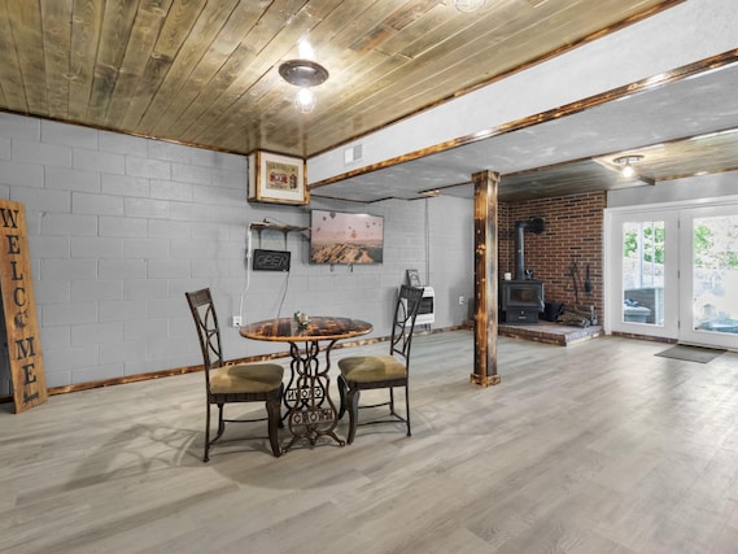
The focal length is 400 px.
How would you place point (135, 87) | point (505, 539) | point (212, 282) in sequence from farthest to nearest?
point (212, 282)
point (135, 87)
point (505, 539)

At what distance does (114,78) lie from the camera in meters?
2.86

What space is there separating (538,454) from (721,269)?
4.95m

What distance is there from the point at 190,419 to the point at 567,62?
11.6 ft

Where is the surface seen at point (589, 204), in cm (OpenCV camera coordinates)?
(372, -123, 688)

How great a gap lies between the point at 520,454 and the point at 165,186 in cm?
411

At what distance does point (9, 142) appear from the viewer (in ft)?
11.4

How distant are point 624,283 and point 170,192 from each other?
22.2 feet

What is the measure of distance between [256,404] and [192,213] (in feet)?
7.47

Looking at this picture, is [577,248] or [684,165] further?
[577,248]

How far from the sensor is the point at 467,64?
8.68ft

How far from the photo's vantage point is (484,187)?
4.05 metres

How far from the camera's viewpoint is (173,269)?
4.30 metres

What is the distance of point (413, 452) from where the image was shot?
8.36ft

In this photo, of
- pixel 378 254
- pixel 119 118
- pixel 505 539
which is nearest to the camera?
pixel 505 539

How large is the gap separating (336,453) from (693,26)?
9.68 ft

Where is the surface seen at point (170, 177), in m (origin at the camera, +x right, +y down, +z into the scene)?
(-2.12, -1.07, 4.28)

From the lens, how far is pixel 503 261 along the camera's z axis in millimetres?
8182

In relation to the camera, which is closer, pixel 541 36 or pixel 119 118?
pixel 541 36

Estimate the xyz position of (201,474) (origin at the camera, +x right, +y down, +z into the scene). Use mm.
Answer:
(-951, 1119, 2279)

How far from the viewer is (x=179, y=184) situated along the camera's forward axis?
171 inches

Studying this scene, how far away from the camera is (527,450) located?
2.58m

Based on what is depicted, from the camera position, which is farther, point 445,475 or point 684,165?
point 684,165
